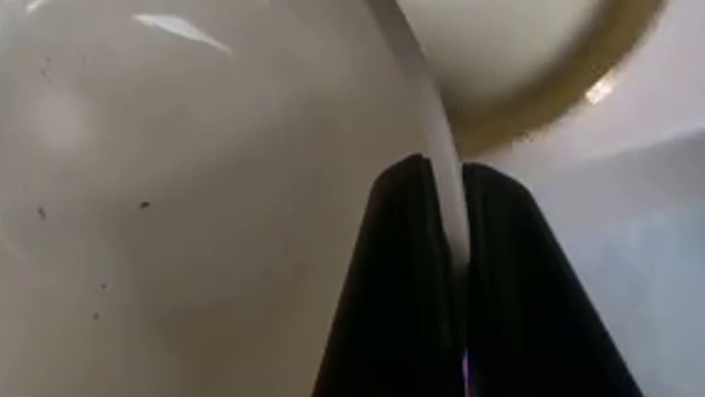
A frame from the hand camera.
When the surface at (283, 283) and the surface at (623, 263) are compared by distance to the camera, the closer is the surface at (283, 283).
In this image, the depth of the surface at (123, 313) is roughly 19 cm.
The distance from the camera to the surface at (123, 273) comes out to 19 cm.
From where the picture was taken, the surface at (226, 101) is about 18 cm away.
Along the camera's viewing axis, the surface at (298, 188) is 18 cm out.
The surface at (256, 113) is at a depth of 18 cm.
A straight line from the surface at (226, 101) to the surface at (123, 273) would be 5 cm long.
